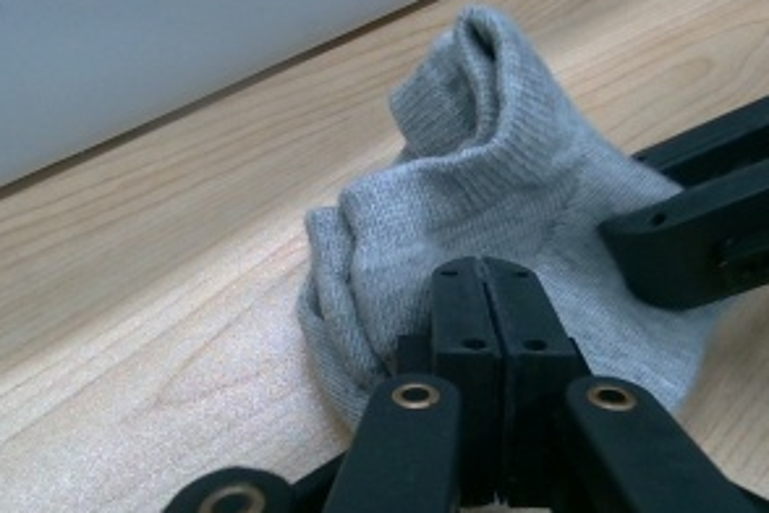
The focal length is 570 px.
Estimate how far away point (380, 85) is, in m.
0.169
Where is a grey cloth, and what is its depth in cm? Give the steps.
Location: (503, 184)
Edges: (307, 221), (642, 204)
Size in the image = sqrt((642 - 307)^2 + (221 - 204)^2) = 335 px
Real size ≈ 5.8 cm
Distance = focal length * real size / size in the image = 570 * 5.8 / 335 = 9.9 cm
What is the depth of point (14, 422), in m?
0.102
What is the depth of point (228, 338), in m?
0.117
